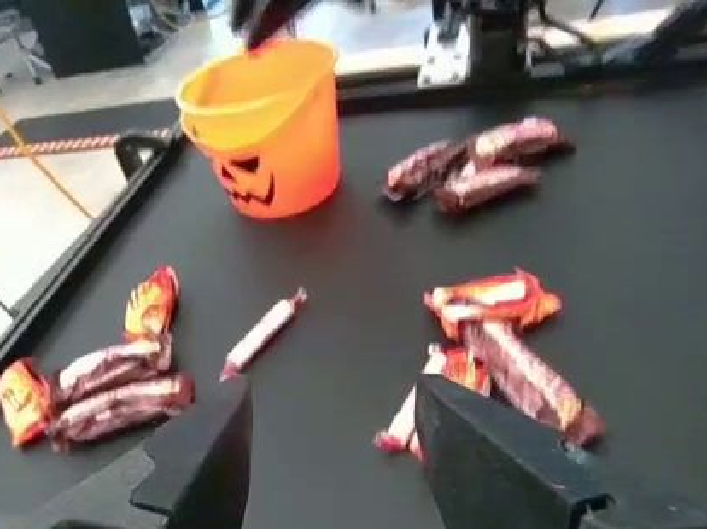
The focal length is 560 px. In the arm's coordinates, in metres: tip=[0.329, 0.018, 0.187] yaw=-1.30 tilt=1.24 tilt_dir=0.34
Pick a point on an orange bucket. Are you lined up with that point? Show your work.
Orange bucket: pixel (238, 118)
Where the gripper would land if lowered vertically: below the image
Gap right in the image ≈ -0.060 m
Gap up in the image ≈ 0.367 m
Image right, in the arm's axes = (cos(yaw), sin(yaw)) = (cos(-1.30), sin(-1.30)) = (0.267, -0.964)
Image up, in the arm's axes = (-sin(yaw), cos(yaw)) = (0.964, 0.267)
Move = gap right × image right + gap up × image up = -0.060 × (0.267, -0.964) + 0.367 × (0.964, 0.267) = (0.338, 0.156) m
Goal = tip + move = (0.329, 0.018) + (0.338, 0.156) = (0.667, 0.174) m
Length of the move = √(0.338² + 0.156²) = 0.372 m
Lined up (within 0.02 m)? 0.372 ≥ 0.02, so no
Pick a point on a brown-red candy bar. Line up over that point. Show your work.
Brown-red candy bar: pixel (535, 389)
Where the gripper would land if lowered vertically: below the image
Gap right in the image ≈ 0.093 m
Gap up in the image ≈ 0.129 m
Image right, in the arm's axes = (cos(yaw), sin(yaw)) = (cos(-1.30), sin(-1.30)) = (0.267, -0.964)
Image up, in the arm's axes = (-sin(yaw), cos(yaw)) = (0.964, 0.267)
Move = gap right × image right + gap up × image up = 0.093 × (0.267, -0.964) + 0.129 × (0.964, 0.267) = (0.149, -0.055) m
Goal = tip + move = (0.329, 0.018) + (0.149, -0.055) = (0.478, -0.037) m
Length of the move = √(0.149² + (-0.055)²) = 0.159 m
Lined up already (within 0.02 m)? 0.159 ≥ 0.02, so no
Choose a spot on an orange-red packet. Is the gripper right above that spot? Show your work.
Orange-red packet: pixel (151, 304)
Where the gripper would land if lowered vertically: below the image
Gap right in the image ≈ -0.151 m
Gap up in the image ≈ 0.269 m
Image right, in the arm's axes = (cos(yaw), sin(yaw)) = (cos(-1.30), sin(-1.30)) = (0.267, -0.964)
Image up, in the arm's axes = (-sin(yaw), cos(yaw)) = (0.964, 0.267)
Move = gap right × image right + gap up × image up = -0.151 × (0.267, -0.964) + 0.269 × (0.964, 0.267) = (0.219, 0.217) m
Goal = tip + move = (0.329, 0.018) + (0.219, 0.217) = (0.548, 0.235) m
Length of the move = √(0.219² + 0.217²) = 0.308 m
Lined up (within 0.02 m)? 0.308 ≥ 0.02, so no
